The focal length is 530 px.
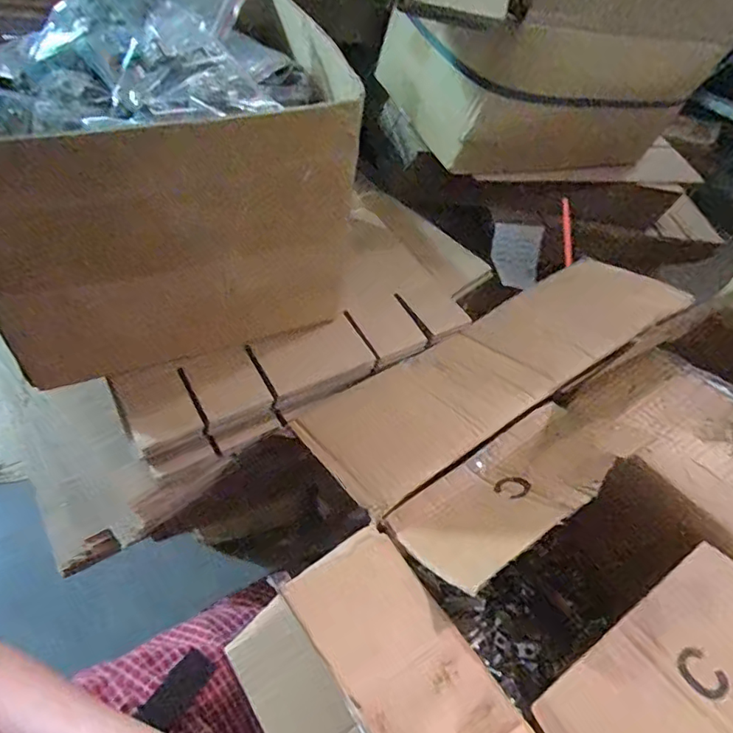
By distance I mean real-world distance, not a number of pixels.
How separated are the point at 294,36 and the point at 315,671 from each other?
53.5 cm

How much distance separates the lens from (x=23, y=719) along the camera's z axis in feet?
0.961

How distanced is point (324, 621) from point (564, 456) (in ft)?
0.796

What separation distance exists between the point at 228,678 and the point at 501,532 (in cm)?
29.2

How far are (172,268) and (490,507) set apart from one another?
13.19 inches

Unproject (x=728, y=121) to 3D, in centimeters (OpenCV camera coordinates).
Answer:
(123.9, -84.0, 188.5)

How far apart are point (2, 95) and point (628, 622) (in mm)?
604

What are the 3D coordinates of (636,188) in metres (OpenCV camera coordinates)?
(0.491, -0.325, 0.999)

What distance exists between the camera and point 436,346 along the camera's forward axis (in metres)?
0.603

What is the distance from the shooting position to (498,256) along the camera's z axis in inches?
36.81

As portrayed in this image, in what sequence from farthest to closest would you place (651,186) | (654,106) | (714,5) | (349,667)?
1. (651,186)
2. (654,106)
3. (714,5)
4. (349,667)

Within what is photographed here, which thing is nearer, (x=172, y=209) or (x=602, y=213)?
(x=172, y=209)

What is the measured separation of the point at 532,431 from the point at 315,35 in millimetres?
415

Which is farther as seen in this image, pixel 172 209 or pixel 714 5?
pixel 714 5

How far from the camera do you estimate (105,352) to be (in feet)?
1.611

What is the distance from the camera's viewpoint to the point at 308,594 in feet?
1.190

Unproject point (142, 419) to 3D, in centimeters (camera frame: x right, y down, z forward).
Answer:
(-22.5, 5.4, 52.9)

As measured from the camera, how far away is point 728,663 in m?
0.389

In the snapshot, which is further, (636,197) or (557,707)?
(636,197)

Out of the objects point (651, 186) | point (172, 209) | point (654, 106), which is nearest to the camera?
point (172, 209)

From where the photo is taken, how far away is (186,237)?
436mm

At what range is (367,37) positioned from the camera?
2.623 ft

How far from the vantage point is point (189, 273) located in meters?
0.466
